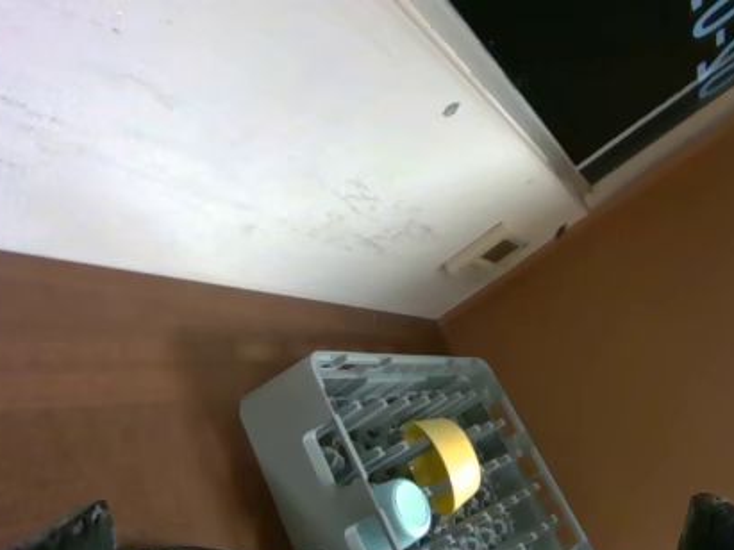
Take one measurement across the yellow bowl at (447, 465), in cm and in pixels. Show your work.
Real size ≈ 10.3 cm
Edge pixels: (422, 420), (463, 502)
Size in pixels = √((463 − 422)² + (502 − 420)²) = 92 px
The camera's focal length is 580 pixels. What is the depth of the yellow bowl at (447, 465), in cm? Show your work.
Depth = focal length × real size ÷ size in pixels = 580 × 10.3 ÷ 92 = 64.9 cm
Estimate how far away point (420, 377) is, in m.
0.807
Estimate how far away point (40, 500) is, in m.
0.395
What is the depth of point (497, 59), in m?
0.648
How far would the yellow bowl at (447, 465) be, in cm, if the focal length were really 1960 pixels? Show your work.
Depth = focal length × real size ÷ size in pixels = 1960 × 10.3 ÷ 92 = 219.4 cm
